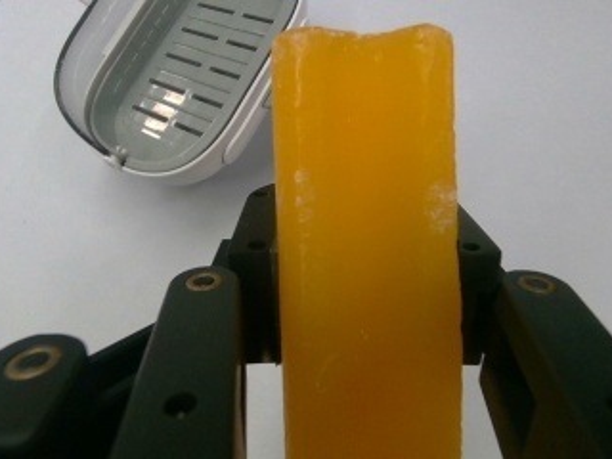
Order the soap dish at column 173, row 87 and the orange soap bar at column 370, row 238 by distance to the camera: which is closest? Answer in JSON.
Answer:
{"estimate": "orange soap bar"}
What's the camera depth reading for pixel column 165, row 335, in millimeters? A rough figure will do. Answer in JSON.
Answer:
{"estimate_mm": 64}
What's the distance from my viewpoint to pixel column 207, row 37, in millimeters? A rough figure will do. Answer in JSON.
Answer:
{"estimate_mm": 202}
